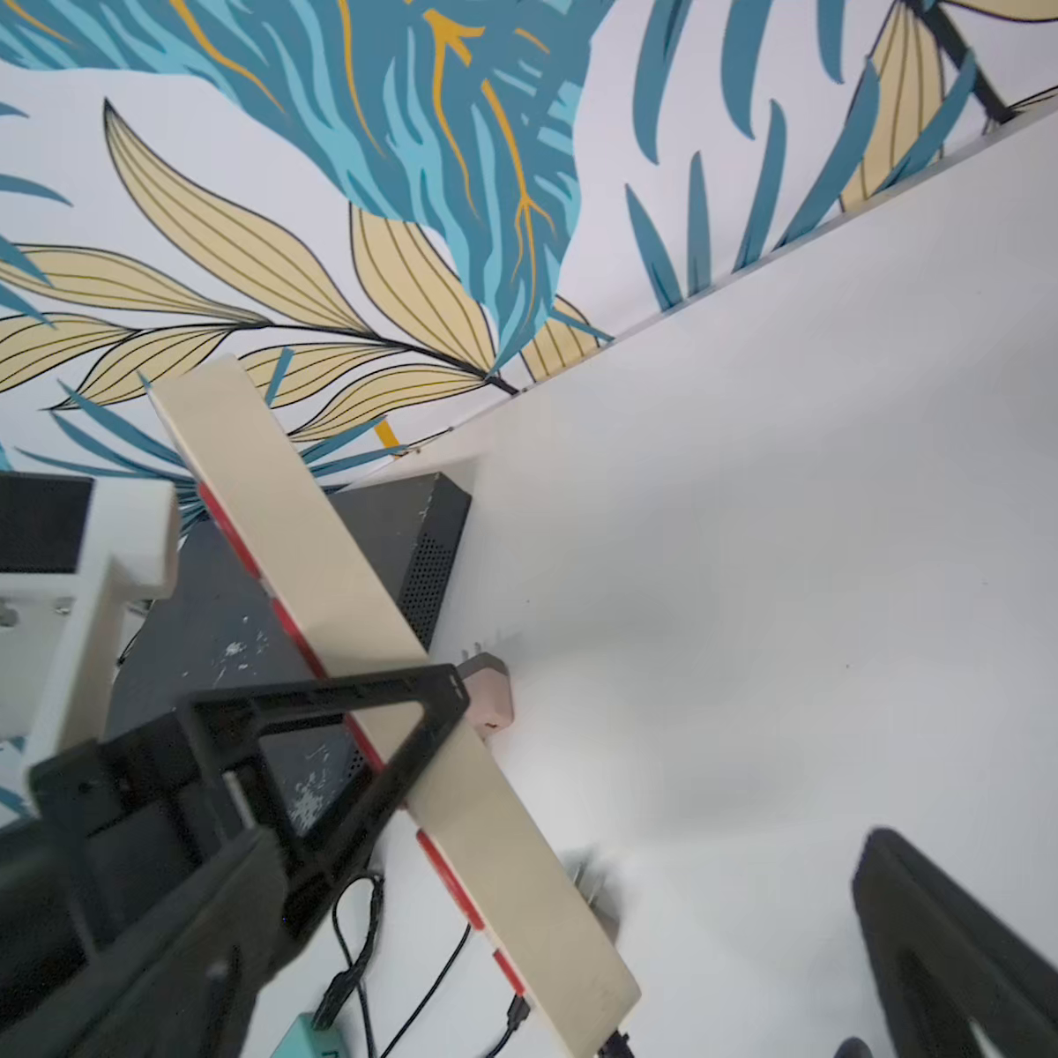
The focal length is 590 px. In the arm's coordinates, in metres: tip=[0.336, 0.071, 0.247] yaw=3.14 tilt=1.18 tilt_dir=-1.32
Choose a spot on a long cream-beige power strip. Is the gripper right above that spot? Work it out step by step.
Long cream-beige power strip: pixel (493, 857)
Where the gripper would land: (854, 952)
Error right in the picture ≈ -0.077 m
Error up in the picture ≈ 0.018 m
Picture right, in the arm's axes = (cos(yaw), sin(yaw)) = (cos(3.14), sin(3.14)) = (-1.000, 0.002)
Picture up, in the arm's axes = (-sin(yaw), cos(yaw)) = (-0.002, -1.000)
Move = error right × picture right + error up × picture up = -0.077 × (-1.000, 0.002) + 0.018 × (-0.002, -1.000) = (0.077, -0.018) m
New position = tip + move = (0.336, 0.071) + (0.077, -0.018) = (0.413, 0.053) m
Length of the move = √(0.077² + (-0.018)²) = 0.079 m
Lined up (within 0.02 m)? 0.079 ≥ 0.02, so no
